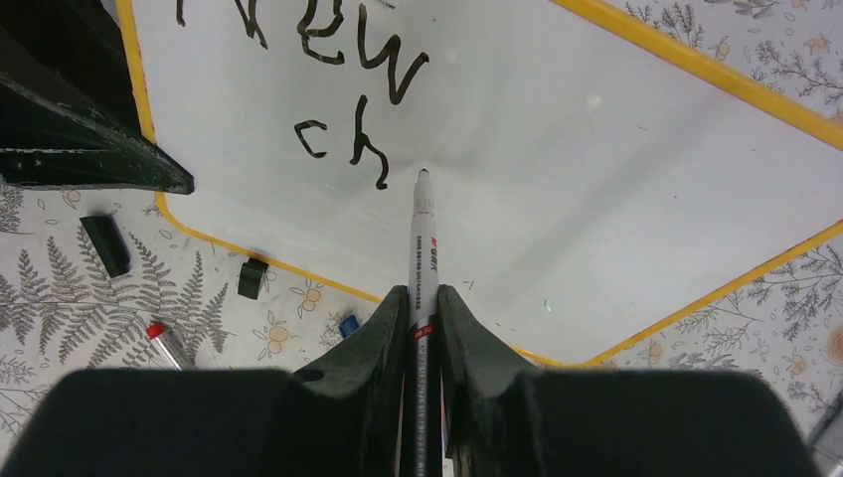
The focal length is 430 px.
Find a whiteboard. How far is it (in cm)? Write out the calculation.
Pixel: (624, 186)
Edge pixels: (138, 33), (767, 258)
Size in pixels = √((767 - 138)² + (258 - 33)²) = 668 px
True size ≈ 28.7 cm
Depth = focal length · true size / size in pixels = 430 · 28.7 / 668 = 18.5 cm
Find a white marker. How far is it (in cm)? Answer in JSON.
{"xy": [422, 406], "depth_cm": 10.2}
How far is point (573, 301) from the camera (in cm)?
25.0
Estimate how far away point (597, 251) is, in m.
0.21
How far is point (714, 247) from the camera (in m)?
0.20
